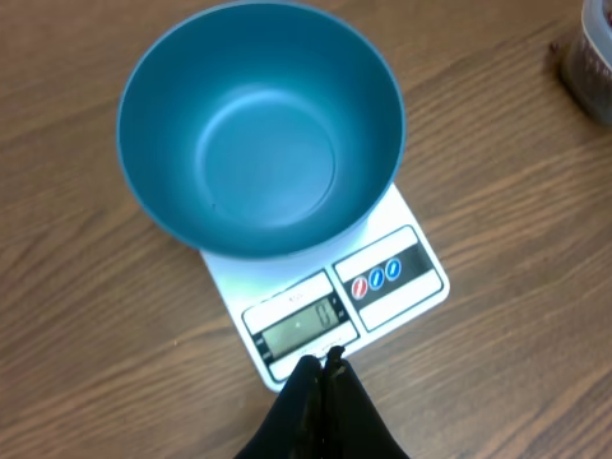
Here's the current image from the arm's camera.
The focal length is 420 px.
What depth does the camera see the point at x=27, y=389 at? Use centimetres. Approximately 30 cm
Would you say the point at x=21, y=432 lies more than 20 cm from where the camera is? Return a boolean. True
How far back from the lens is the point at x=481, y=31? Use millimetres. Approximately 379 mm
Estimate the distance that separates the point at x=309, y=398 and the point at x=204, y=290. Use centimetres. Approximately 26 cm
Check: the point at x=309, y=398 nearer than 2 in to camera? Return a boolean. False
